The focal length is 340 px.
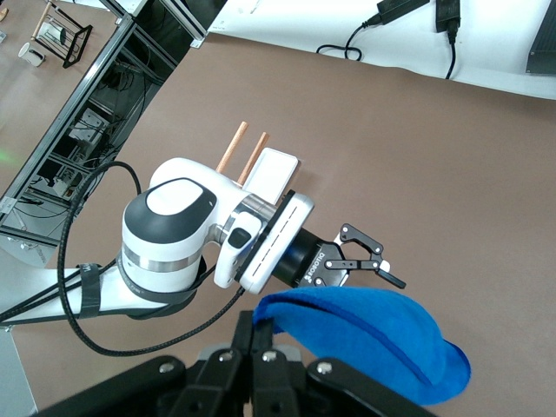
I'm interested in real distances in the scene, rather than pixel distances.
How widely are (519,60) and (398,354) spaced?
26.23 inches

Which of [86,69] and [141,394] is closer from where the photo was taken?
[141,394]

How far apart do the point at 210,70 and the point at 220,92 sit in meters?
0.125

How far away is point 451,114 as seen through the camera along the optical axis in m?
0.637

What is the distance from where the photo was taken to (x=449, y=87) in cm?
65.8

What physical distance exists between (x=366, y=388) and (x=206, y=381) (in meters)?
0.048

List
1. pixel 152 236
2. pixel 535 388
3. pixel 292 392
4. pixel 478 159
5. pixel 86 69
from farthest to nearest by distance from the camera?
pixel 86 69 → pixel 478 159 → pixel 535 388 → pixel 152 236 → pixel 292 392

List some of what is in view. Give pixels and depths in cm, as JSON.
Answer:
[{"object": "towel", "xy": [374, 334], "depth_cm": 17.9}]

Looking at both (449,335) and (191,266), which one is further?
(449,335)

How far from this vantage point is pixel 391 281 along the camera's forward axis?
43.4 cm

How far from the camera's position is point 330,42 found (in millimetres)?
864

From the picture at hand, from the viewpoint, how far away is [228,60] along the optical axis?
3.456ft

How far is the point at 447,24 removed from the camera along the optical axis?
27.33 inches

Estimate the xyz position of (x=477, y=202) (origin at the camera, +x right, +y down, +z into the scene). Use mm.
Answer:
(331, -12, 560)

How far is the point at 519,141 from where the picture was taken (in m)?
0.561

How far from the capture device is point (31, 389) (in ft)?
3.130

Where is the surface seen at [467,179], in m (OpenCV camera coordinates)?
(0.326, -0.053, 0.580)

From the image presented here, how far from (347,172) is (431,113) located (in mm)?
197
